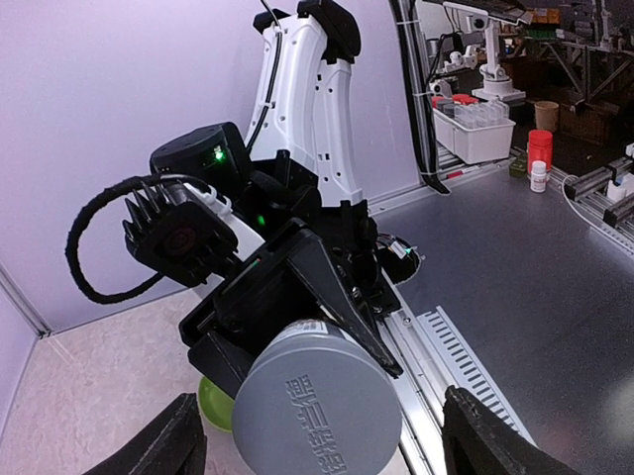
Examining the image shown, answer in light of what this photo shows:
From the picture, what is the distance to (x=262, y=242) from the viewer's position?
0.667ft

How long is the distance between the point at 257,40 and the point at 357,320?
1.805ft

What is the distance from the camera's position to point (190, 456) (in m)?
0.083

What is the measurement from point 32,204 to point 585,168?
9.955 feet

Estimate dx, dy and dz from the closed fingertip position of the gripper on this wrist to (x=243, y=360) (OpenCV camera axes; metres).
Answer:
(-0.040, 0.013, 0.076)

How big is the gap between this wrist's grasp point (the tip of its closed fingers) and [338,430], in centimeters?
0.8

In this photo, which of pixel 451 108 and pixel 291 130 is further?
pixel 451 108

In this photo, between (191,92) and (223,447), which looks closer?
(223,447)

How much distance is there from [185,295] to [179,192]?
565 mm

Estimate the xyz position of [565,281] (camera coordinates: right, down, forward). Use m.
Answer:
(0.368, 0.065, 0.430)

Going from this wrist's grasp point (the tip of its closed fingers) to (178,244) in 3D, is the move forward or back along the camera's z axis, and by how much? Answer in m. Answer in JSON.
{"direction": "forward", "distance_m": 0.044}

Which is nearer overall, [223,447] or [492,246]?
[223,447]

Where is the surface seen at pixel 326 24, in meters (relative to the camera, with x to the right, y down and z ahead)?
(0.009, -0.236, 0.338)

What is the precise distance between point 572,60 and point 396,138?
3.684 metres

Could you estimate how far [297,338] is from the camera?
0.101 meters

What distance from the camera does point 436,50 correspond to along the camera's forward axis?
0.590 meters

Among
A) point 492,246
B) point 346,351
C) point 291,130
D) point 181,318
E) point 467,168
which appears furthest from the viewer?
point 467,168

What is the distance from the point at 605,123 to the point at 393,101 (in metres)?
2.893

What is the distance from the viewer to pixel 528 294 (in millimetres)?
436

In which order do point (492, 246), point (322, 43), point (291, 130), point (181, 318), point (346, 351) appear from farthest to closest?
point (181, 318) > point (492, 246) > point (322, 43) > point (291, 130) > point (346, 351)

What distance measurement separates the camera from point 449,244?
570mm

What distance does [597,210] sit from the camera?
20.59 inches

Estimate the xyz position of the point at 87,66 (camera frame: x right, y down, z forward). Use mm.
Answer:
(-404, -300, 470)

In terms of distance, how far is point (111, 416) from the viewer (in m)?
0.429

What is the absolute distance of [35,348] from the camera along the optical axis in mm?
601

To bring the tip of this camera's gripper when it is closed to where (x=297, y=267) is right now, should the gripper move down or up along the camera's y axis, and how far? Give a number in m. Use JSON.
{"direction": "up", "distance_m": 0.036}

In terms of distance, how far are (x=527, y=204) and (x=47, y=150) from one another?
3.083 feet
